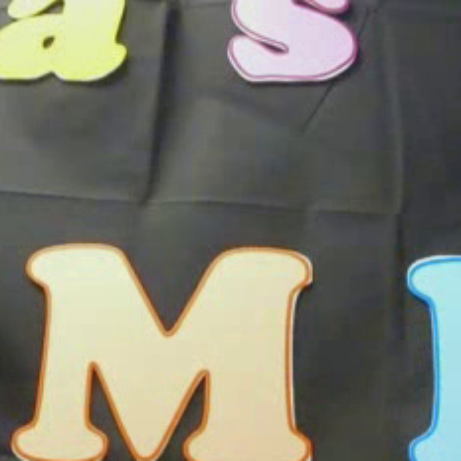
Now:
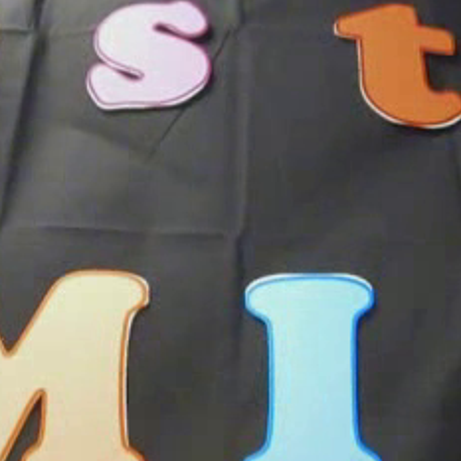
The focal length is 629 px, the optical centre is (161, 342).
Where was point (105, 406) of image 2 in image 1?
[272, 388]
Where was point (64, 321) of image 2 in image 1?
[225, 299]
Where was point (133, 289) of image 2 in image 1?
[296, 268]
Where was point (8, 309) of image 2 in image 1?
[165, 287]
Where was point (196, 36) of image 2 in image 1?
[338, 12]
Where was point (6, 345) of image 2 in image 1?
[165, 324]
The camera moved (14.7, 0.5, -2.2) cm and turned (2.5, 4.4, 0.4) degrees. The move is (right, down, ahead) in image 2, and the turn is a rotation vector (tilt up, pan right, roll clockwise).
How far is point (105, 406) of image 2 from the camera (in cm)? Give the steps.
Same point in image 1: (272, 388)
Lens distortion: too large to triangulate
Estimated depth ≈ 76.8 cm
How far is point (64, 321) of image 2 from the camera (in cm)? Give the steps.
Same point in image 1: (225, 299)
Lens distortion: too large to triangulate
Estimated depth ≈ 79.6 cm
